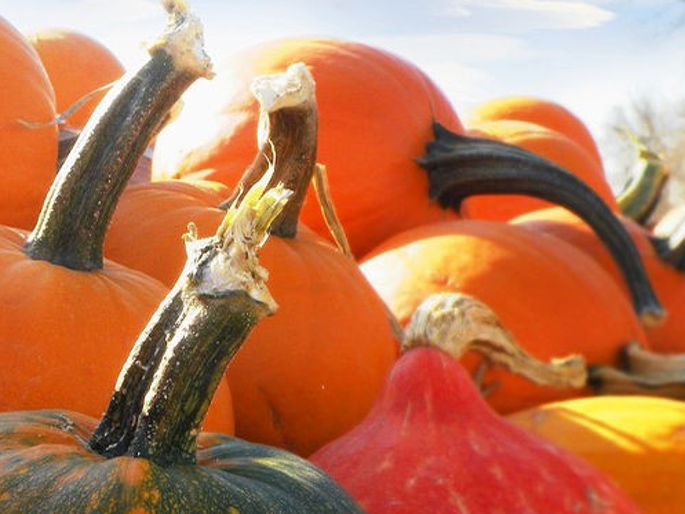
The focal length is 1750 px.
Q: How wide does the dried pumpkin stem near x=116, y=145 measure? Use meters.
A: About 0.035 m.
Q: Estimate the actual length of the dried pumpkin stem near x=116, y=145. Use meters.
A: About 0.159 m.
Q: how far apart the dried pumpkin stem near x=116, y=145 and the tan colored stem near x=485, y=339
Use meters.
A: About 0.281 m.
Q: Quick one: depth of the dried pumpkin stem near x=116, y=145? Use meters.
A: About 0.972 m.
